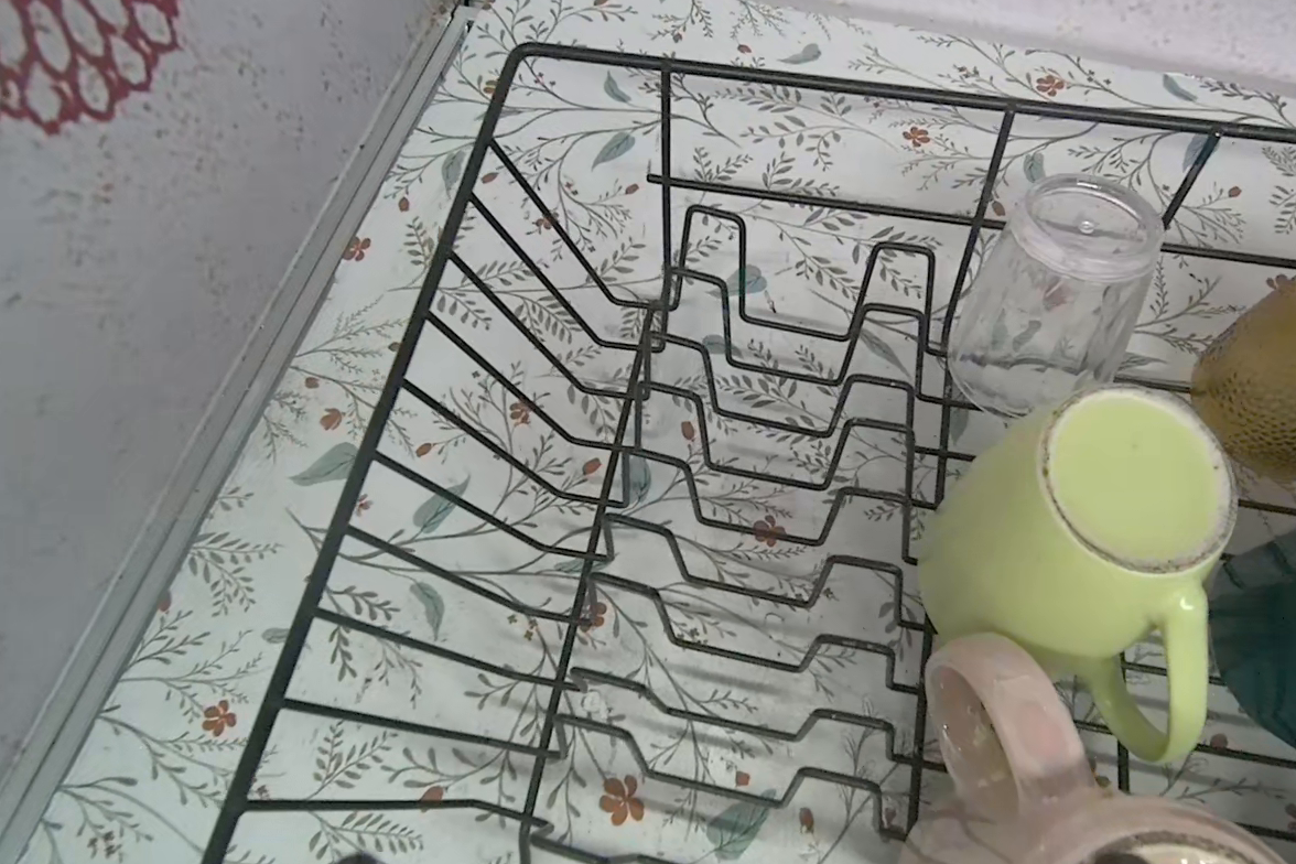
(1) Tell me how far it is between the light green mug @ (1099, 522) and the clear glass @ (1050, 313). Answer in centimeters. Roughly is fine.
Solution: ~12 cm
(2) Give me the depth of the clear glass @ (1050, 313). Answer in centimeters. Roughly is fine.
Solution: ~30 cm
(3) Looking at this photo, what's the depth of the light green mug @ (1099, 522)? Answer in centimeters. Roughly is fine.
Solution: ~21 cm
